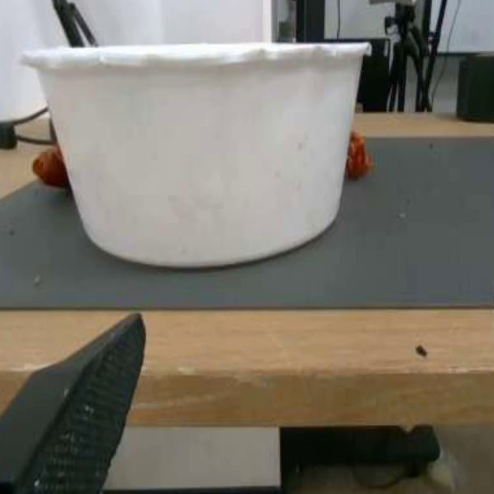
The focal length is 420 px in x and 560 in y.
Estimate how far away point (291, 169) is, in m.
0.24
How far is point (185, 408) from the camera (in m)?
0.19
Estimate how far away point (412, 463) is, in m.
1.16
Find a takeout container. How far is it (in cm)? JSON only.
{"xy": [203, 148], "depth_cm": 21.5}
